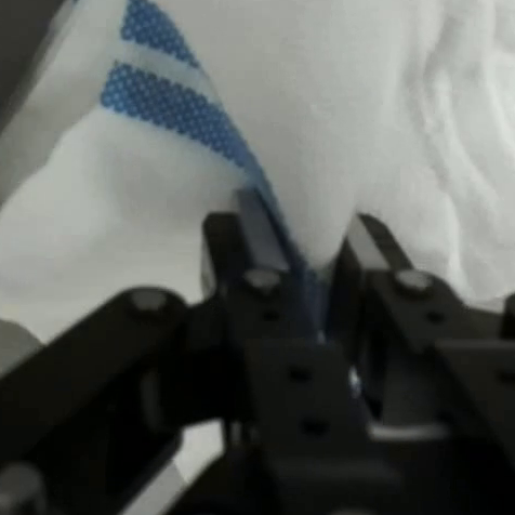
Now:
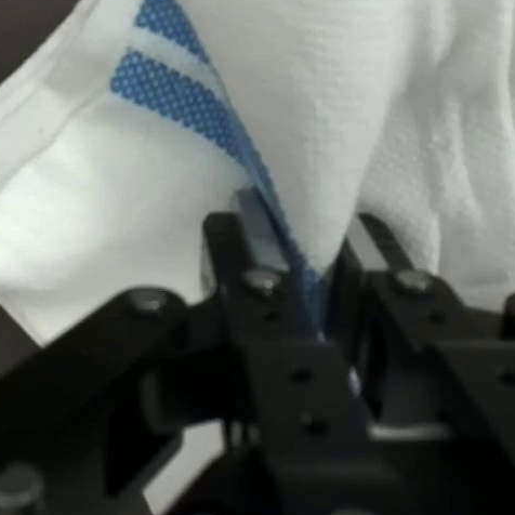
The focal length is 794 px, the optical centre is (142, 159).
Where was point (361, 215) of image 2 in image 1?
moved
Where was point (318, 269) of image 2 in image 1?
moved
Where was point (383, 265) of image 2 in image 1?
on the gripper
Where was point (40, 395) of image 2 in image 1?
on the gripper
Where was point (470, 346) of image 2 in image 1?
on the gripper
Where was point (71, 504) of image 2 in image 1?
on the gripper
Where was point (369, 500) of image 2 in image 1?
on the gripper
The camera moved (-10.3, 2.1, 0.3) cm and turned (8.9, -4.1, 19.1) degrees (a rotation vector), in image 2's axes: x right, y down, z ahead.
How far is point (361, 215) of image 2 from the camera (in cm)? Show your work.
In image 1: it moved, so can't triangulate
Depth ≈ 15.9 cm
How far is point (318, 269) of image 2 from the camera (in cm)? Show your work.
In image 1: it moved, so can't triangulate
Depth ≈ 14.8 cm
